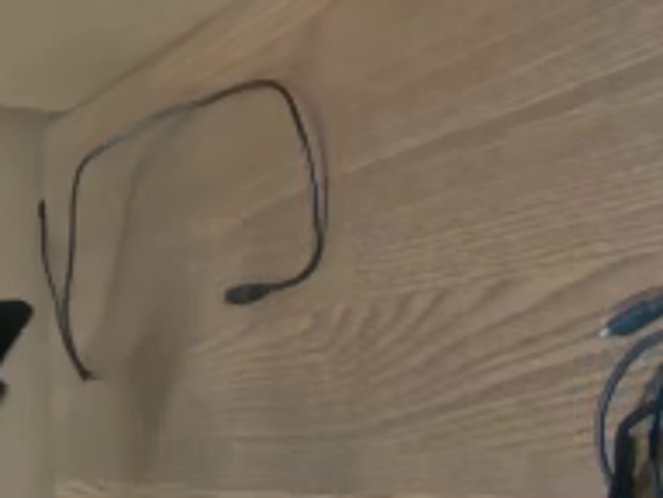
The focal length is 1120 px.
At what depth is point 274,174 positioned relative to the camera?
837mm

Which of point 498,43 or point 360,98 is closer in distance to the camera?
point 498,43

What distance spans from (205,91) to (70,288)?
30.6 centimetres

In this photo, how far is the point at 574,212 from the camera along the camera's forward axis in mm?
617

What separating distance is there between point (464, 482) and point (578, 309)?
5.12 inches

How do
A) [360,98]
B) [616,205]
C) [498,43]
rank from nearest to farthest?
1. [616,205]
2. [498,43]
3. [360,98]

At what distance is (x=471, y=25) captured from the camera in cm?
67.8

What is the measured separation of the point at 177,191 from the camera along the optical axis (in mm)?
951

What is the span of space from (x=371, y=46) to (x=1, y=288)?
0.540 m

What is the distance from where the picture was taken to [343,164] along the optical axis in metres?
0.773

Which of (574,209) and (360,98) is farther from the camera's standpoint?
(360,98)

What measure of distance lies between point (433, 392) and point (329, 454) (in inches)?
4.45

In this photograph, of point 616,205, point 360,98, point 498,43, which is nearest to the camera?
point 616,205

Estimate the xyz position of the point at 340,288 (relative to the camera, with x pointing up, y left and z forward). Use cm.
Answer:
(-2.6, -0.3, 77.0)

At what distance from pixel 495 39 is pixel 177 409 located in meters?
0.437

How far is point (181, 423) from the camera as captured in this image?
93.6 centimetres

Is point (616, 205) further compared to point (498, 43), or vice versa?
point (498, 43)

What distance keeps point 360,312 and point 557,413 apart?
16.7 centimetres

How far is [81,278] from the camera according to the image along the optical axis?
3.618 feet

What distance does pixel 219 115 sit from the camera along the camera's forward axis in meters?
0.897

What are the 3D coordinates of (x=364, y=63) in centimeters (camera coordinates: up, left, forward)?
(12.3, -2.0, 75.4)

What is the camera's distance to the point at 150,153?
0.994 meters

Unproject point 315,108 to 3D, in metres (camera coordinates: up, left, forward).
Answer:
(0.098, 0.013, 0.795)
